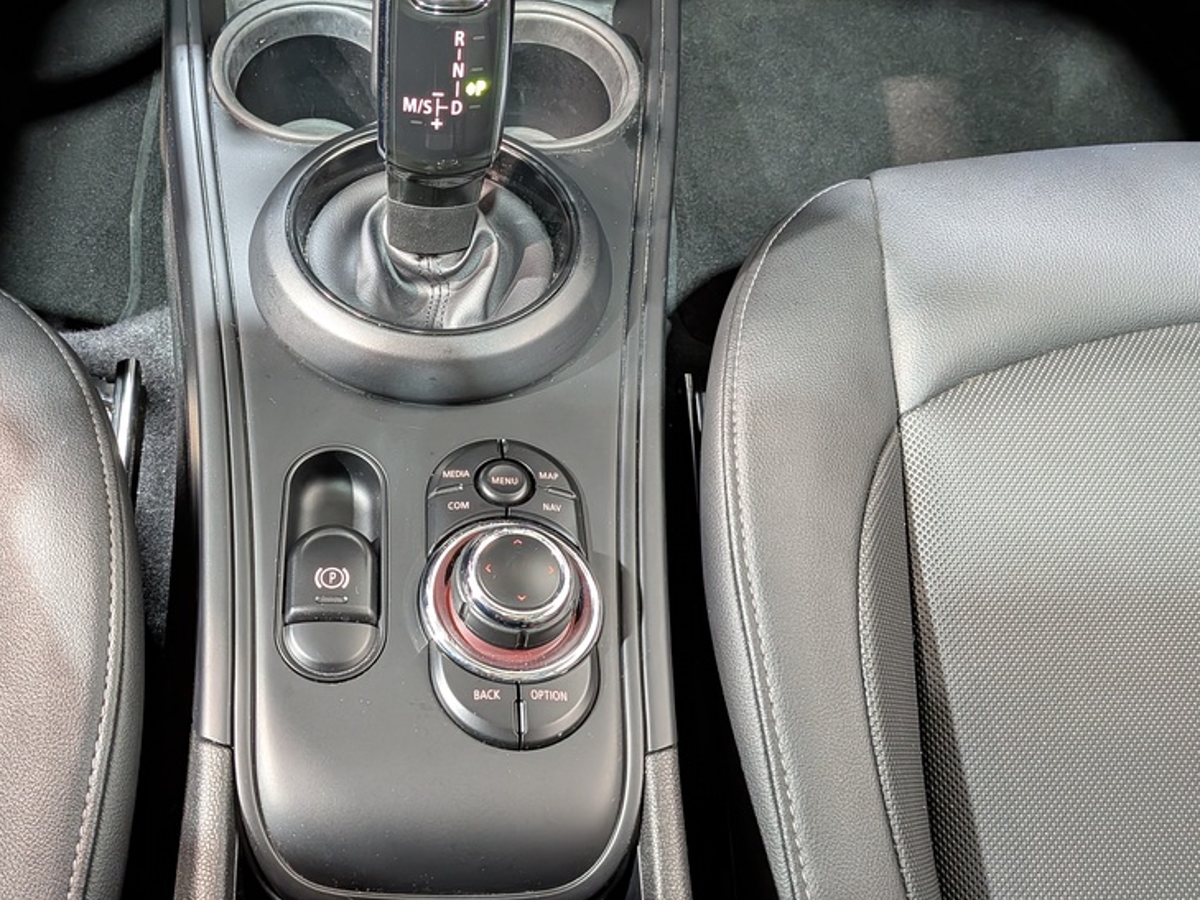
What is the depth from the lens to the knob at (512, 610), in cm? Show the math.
Opposite edges: (421, 601), (601, 601)
Actual size parallel to the image plane ~ 5.5 cm
Size in pixels = 601 - 421 = 180 px
Focal length ~ 1170 px
Distance = focal length * actual size / size in pixels = 1170 * 5.5 / 180 = 35.8 cm
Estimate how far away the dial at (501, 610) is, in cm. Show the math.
Opposite edges: (421, 601), (601, 601)
Actual size parallel to the image plane ~ 5.5 cm
Size in pixels = 601 - 421 = 180 px
Distance = focal length * actual size / size in pixels = 1170 * 5.5 / 180 = 35.8 cm
